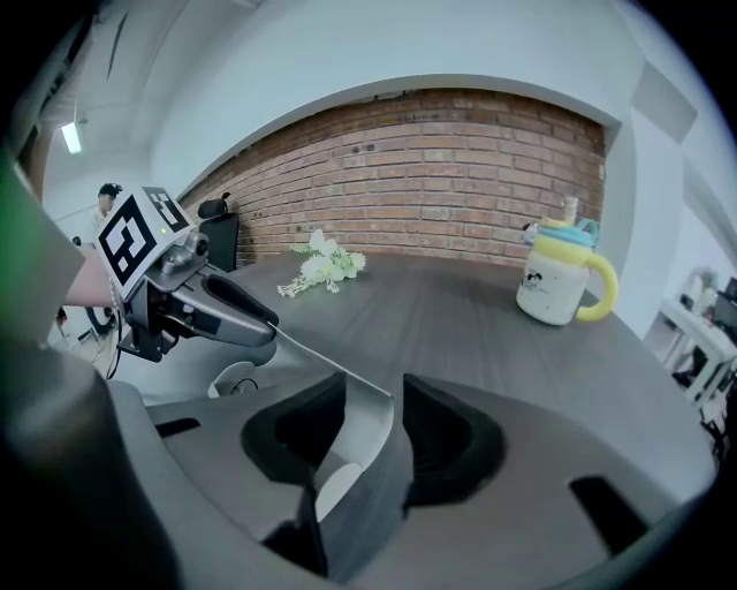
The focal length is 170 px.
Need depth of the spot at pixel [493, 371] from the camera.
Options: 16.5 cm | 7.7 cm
16.5 cm
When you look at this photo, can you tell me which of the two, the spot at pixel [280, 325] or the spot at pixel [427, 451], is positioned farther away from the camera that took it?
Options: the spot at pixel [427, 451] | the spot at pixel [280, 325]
the spot at pixel [280, 325]
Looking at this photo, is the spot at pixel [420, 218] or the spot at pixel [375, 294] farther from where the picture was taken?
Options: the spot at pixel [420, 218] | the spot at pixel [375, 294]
the spot at pixel [420, 218]
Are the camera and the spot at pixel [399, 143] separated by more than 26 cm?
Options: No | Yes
Yes
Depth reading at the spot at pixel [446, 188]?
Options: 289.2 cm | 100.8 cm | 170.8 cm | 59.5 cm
59.5 cm
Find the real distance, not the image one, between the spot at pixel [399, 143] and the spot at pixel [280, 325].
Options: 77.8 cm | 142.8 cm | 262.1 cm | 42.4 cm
77.8 cm
